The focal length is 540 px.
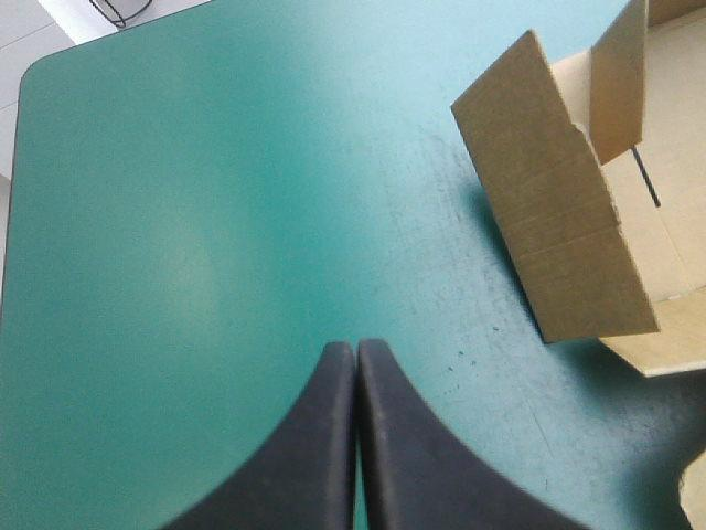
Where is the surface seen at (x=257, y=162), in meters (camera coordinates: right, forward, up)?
(-0.083, 0.496, 0.068)

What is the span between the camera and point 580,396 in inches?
14.21

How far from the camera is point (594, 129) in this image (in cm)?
36.8

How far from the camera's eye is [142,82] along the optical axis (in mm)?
568

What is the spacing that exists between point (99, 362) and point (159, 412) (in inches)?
2.81

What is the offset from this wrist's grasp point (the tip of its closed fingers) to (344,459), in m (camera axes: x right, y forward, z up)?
(-0.002, -0.043, 0.000)

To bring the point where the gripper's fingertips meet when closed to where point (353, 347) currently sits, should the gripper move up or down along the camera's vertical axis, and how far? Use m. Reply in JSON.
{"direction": "down", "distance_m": 0.050}

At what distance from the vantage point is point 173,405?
418 millimetres

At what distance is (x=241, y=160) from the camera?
1.642 ft

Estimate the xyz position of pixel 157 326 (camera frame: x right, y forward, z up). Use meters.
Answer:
(-0.157, 0.449, -0.073)

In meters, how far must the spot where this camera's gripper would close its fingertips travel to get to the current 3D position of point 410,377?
0.280

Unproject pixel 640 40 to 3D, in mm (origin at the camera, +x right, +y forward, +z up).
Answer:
(158, 299, 107)

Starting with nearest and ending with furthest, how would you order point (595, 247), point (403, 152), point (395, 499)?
point (395, 499)
point (595, 247)
point (403, 152)

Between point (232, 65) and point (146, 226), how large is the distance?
0.186 metres

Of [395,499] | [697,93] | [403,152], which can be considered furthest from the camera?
[403,152]

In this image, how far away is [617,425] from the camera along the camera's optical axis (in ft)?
1.148

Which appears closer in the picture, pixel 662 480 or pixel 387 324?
pixel 662 480

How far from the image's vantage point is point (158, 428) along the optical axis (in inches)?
16.27

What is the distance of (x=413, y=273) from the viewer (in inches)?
16.54

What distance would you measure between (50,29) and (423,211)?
1.056m

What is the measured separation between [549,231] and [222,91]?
349 millimetres

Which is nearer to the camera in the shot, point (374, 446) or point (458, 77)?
point (374, 446)

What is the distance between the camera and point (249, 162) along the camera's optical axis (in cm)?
49.7

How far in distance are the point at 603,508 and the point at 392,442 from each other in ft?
1.066

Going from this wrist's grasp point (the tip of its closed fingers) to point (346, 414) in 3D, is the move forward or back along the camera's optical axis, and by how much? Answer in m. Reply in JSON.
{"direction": "back", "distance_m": 0.032}

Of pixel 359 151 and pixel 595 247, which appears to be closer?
pixel 595 247

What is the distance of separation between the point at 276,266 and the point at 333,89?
0.180 metres
